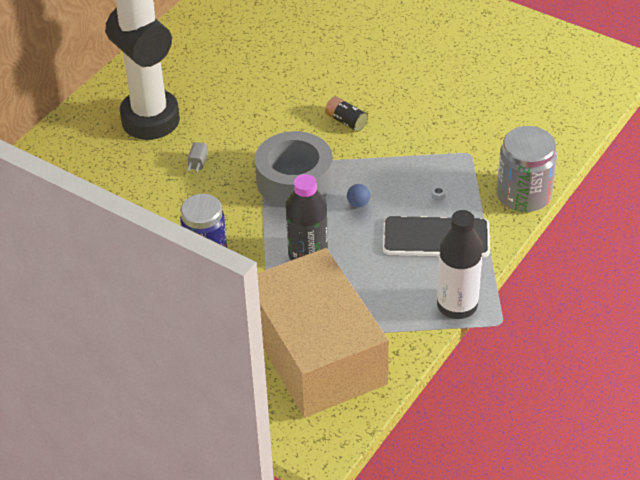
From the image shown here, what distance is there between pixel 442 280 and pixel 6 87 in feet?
2.40

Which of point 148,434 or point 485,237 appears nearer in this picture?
point 148,434

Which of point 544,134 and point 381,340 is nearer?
point 381,340

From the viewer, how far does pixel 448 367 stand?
2.90 metres

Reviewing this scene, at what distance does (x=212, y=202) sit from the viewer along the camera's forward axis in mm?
2030

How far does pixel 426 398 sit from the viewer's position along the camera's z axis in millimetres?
2849

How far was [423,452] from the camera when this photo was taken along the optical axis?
2.76 metres

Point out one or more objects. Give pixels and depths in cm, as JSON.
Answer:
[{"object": "bottle", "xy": [306, 218], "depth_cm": 202.2}]

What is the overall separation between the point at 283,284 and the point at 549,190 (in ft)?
1.46

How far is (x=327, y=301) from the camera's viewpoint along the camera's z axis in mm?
1926

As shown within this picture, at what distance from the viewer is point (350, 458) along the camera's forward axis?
1.87 meters

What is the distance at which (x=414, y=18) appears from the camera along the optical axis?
2479mm

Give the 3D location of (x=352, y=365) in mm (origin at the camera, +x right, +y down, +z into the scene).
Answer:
(41, 159, 1880)

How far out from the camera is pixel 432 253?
2.10 m

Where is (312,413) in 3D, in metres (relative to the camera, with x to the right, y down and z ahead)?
(-0.010, 0.224, 1.912)

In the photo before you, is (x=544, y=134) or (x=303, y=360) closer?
(x=303, y=360)

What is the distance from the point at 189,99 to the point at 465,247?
62.4 cm

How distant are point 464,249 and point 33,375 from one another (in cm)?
57.7
